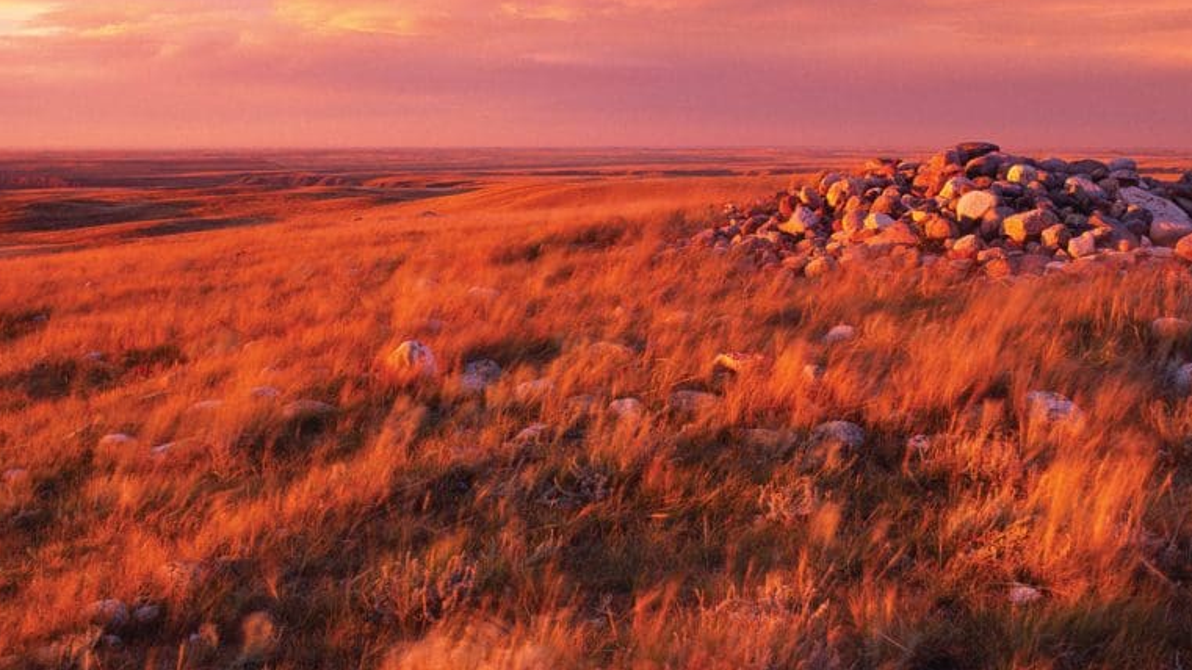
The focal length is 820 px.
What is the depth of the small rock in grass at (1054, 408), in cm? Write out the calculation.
Edge pixels: (1028, 411), (1080, 411)
True size ≈ 31.3 cm
Size in the image = 1080 - 1028 = 52 px
Depth = focal length · true size / size in the image = 820 · 31.3 / 52 = 493.6 cm
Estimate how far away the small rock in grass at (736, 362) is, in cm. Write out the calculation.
Edge pixels: (713, 362), (763, 364)
True size ≈ 37.0 cm
Size in the image = √((763 - 713)² + (364 - 362)²) = 50 px
Depth = focal length · true size / size in the image = 820 · 37.0 / 50 = 606.8 cm
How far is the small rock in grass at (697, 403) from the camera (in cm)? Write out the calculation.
Edge pixels: (670, 399), (718, 404)
True size ≈ 33.0 cm
Size in the image = √((718 - 670)² + (404 - 399)²) = 48 px
Depth = focal length · true size / size in the image = 820 · 33.0 / 48 = 563.8 cm
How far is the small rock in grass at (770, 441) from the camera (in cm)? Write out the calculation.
Edge pixels: (741, 440), (799, 441)
True size ≈ 35.3 cm
Size in the image = √((799 - 741)² + (441 - 440)²) = 58 px
Depth = focal length · true size / size in the image = 820 · 35.3 / 58 = 499.1 cm
